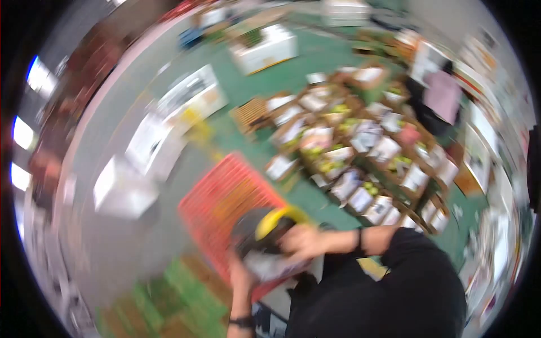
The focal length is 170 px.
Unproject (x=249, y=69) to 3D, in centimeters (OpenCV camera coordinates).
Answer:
(-30.2, -111.2, 167.0)

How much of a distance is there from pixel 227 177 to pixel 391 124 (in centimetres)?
105.0

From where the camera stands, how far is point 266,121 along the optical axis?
4.324 ft

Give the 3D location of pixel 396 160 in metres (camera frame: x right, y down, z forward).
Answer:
(0.738, -0.058, 0.880)

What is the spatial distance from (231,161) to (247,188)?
0.534 ft

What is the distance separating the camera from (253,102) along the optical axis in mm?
1326

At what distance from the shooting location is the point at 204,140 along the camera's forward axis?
4.869ft

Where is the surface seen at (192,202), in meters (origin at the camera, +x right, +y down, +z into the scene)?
(-0.390, 0.153, 0.729)

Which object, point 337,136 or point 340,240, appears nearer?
point 340,240

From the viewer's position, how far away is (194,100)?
53.18 inches

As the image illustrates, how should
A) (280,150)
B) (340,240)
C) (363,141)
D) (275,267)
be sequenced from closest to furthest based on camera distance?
(340,240), (275,267), (363,141), (280,150)

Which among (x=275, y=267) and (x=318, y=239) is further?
(x=275, y=267)

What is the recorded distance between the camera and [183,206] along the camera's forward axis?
74.7 cm

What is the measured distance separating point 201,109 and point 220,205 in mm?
1145

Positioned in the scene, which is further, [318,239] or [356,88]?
[356,88]

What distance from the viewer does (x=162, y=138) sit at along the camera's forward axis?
1269 millimetres

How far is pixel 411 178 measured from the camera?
0.829 metres

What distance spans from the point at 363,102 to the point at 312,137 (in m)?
0.421

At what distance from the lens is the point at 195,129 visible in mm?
1482

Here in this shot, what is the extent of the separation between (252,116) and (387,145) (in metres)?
0.988

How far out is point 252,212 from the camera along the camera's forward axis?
0.670 m

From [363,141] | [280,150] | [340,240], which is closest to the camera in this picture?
[340,240]

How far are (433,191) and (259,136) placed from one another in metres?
1.593
